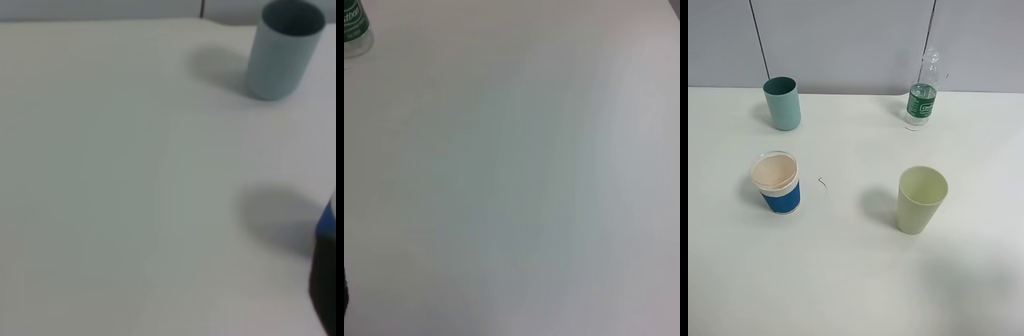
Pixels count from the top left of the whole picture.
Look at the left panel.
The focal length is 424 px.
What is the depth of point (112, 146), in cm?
48.7
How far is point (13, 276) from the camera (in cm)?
39.9
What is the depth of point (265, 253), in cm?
40.2
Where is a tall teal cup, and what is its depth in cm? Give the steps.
Location: (284, 48)
Edge pixels: (254, 39), (310, 60)
Apparent size = √((310 − 254)² + (60 − 39)²) = 60 px
True size ≈ 6.6 cm
Distance from the camera = focal length × true size ÷ apparent size = 424 × 6.6 ÷ 60 = 46.6 cm
